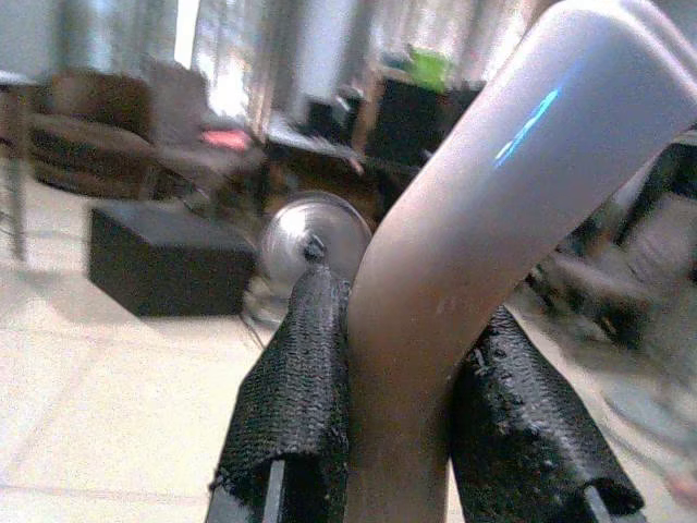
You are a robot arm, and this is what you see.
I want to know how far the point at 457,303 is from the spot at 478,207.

1.4 centimetres

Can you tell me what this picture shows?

A gripper with black textured fingers holds a smooth grey tube-like object in a blurry room with a pale tiled floor and furniture behind.

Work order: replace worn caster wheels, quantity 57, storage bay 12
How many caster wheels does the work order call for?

57 caster wheels

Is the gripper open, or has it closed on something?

It is closed around a smooth grey, tube-like object.

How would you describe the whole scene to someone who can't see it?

In the foreground, two dark, textured gripper fingers hold a thick grey tube-like object that leans up to the right. Behind it, a blurred room has a light tiled floor, a black box, a round silvery object and brown seating. Curtains and bright window light are visible at the back.

